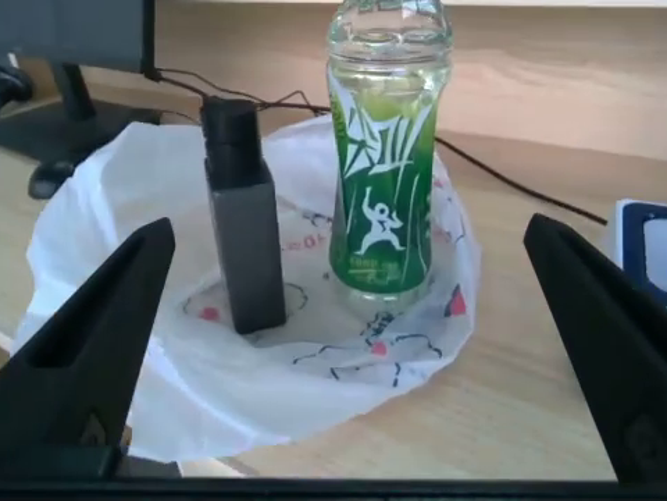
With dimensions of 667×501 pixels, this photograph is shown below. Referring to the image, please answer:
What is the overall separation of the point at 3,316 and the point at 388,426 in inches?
10.21

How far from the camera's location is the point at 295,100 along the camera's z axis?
2.158 feet

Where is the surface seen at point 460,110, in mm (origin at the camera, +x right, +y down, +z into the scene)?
(156, -172, 561)

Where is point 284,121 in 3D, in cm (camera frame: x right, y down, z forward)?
(-6.7, -17.3, 60.6)

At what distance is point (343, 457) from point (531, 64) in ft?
1.513

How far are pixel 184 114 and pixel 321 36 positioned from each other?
0.217 m

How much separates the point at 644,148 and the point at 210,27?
58.6 cm

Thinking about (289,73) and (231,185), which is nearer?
(231,185)

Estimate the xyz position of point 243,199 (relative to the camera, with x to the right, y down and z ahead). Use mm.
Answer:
(-35, -20, 177)

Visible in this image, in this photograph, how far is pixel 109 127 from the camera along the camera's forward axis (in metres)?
0.583

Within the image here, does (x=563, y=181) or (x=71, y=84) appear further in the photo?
(x=71, y=84)

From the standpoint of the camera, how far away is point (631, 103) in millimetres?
476

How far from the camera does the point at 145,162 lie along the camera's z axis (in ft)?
0.859

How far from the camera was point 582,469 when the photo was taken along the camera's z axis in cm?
21.3

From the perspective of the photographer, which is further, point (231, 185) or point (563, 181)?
point (563, 181)

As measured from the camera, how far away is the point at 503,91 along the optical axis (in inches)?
20.77

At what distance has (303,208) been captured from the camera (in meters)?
0.383

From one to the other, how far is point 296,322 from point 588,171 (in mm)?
361

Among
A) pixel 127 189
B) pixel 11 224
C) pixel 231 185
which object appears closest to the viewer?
pixel 231 185

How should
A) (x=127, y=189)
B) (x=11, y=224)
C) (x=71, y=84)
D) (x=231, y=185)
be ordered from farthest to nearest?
1. (x=71, y=84)
2. (x=11, y=224)
3. (x=127, y=189)
4. (x=231, y=185)

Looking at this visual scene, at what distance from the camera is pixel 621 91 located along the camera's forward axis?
1.556ft

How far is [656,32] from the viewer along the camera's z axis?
43.7 cm

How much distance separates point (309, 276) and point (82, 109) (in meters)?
0.489
